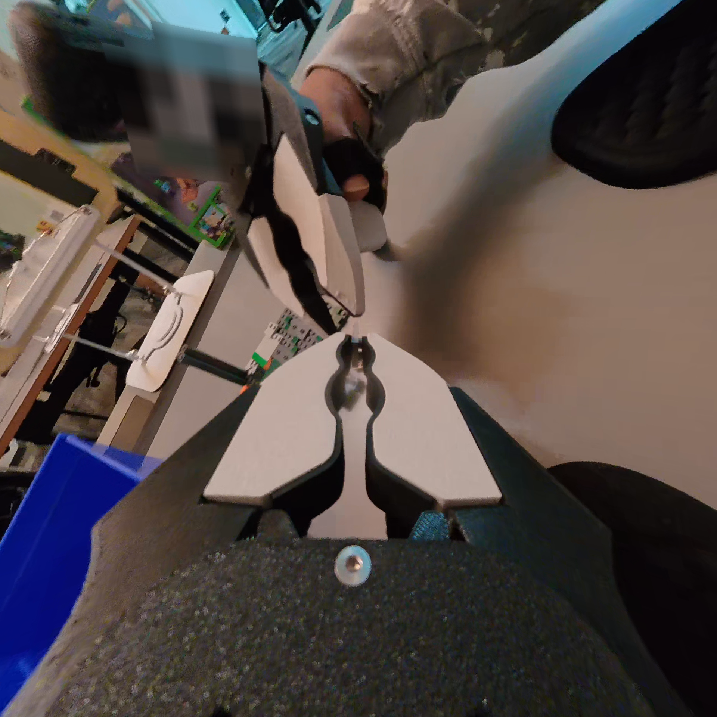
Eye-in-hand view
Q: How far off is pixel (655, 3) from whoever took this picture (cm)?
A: 24 cm
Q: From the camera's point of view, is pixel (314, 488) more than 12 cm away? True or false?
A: false
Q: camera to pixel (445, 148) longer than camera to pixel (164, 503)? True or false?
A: true
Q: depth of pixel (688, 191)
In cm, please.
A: 18 cm
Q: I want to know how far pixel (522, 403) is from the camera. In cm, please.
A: 18 cm
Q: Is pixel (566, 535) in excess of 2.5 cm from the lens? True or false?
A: true
